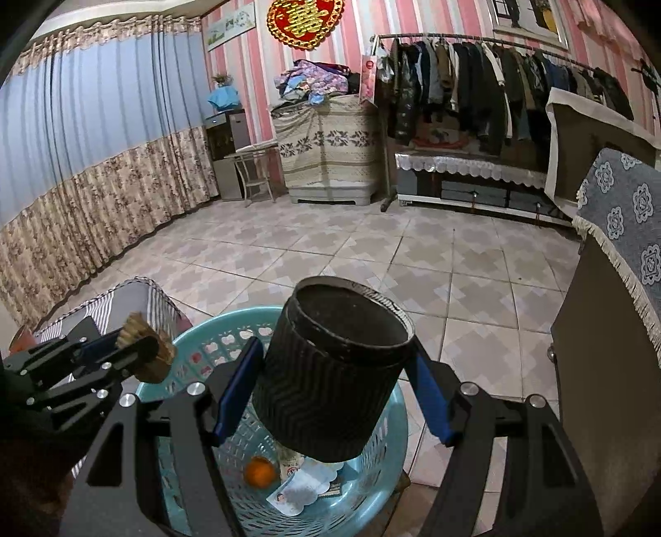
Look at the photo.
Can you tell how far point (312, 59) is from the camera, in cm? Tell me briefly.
The z-distance from the camera to point (312, 59) is 171.5 centimetres.
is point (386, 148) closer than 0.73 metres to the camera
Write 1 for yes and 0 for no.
0
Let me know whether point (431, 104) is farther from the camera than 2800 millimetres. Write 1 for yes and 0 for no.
0
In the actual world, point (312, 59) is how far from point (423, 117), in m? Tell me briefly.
The straight-line distance between point (312, 59) and point (423, 117) is 1.166 metres.
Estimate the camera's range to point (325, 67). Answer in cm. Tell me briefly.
In camera coordinates, point (325, 67) has a depth of 152.4 centimetres.
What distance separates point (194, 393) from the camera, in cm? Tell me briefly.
The z-distance from the camera to point (194, 393) is 6.5 centimetres.
